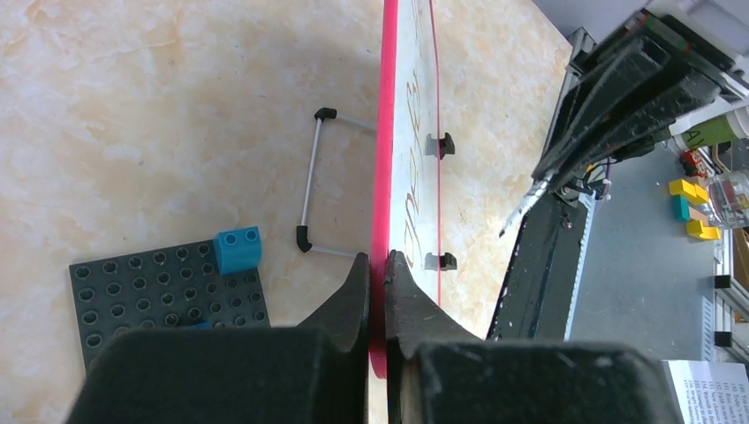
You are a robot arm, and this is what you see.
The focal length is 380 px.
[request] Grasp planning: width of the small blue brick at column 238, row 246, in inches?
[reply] Best guess: 1.4 inches.
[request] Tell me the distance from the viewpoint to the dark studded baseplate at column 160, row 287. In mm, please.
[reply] It's about 290 millimeters away.
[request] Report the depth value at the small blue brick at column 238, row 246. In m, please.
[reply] It's roughly 0.298 meters from the lens.
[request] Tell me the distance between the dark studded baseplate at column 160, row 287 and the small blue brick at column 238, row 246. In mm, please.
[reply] Best guess: 65 millimeters.
